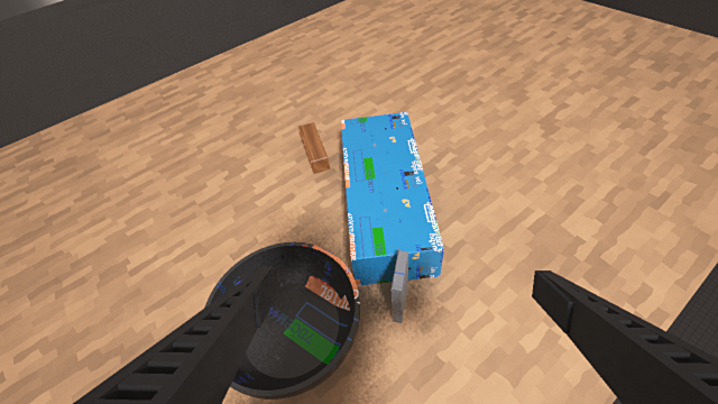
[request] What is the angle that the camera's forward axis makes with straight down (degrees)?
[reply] 40
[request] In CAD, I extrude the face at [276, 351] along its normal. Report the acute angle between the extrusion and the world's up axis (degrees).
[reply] 0
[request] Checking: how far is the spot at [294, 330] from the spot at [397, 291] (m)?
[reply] 0.112
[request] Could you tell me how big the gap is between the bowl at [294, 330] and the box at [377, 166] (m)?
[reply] 0.006
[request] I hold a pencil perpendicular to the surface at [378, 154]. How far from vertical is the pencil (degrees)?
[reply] 0
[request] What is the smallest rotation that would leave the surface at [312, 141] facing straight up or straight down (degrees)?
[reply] 0
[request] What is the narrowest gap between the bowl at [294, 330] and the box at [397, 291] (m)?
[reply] 0.027
